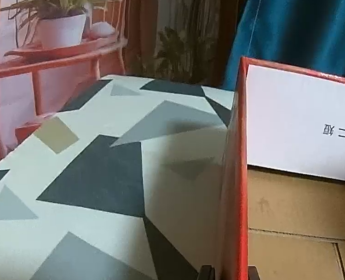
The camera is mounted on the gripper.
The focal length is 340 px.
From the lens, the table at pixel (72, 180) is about 14 inches away.
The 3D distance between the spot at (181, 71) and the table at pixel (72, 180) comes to 37 inches.
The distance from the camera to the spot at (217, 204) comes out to 13 inches.
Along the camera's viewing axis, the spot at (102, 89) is 22 inches out.
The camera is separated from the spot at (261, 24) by 21 inches.
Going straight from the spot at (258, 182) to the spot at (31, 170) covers 10 inches.
